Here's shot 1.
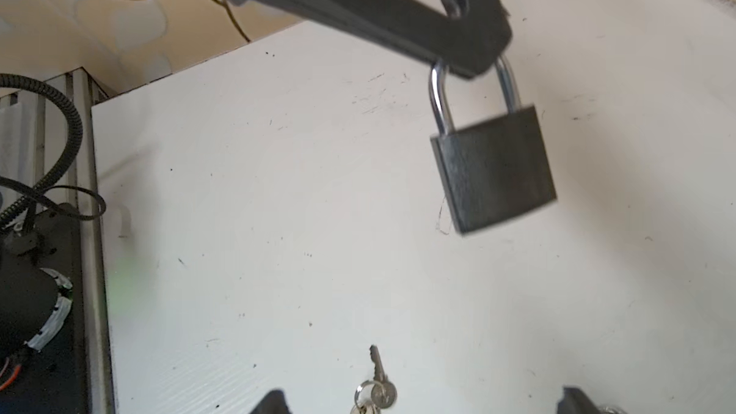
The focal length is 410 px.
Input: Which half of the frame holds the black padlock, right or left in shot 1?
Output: Right
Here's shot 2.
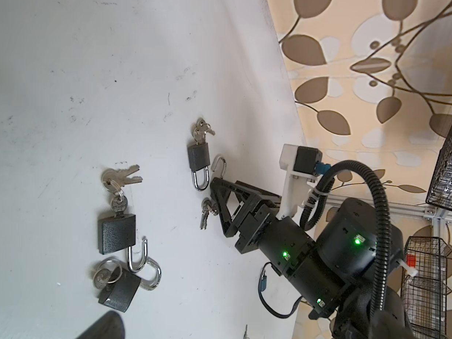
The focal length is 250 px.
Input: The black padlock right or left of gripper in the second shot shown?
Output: Left
